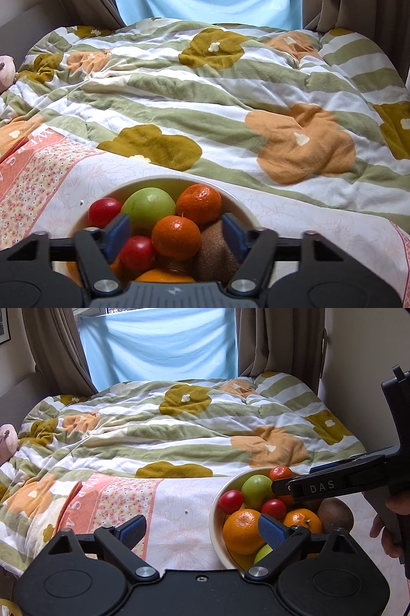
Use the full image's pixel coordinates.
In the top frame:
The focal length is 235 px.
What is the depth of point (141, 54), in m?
0.891
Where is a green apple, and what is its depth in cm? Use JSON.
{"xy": [148, 207], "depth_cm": 19.6}
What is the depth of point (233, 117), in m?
0.552
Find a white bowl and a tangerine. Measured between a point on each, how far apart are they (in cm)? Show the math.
White bowl: at (245, 213), depth ~ 19.2 cm
Tangerine: at (177, 238), depth ~ 16.4 cm
Gap across the image ~ 6.1 cm
Depth gap = 19.2 - 16.4 = 2.8 cm
Straight-line distance = sqrt(gap across the image**2 + depth gap**2) = sqrt(6.1**2 + 2.8**2) = 6.7 cm
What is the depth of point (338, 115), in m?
0.478
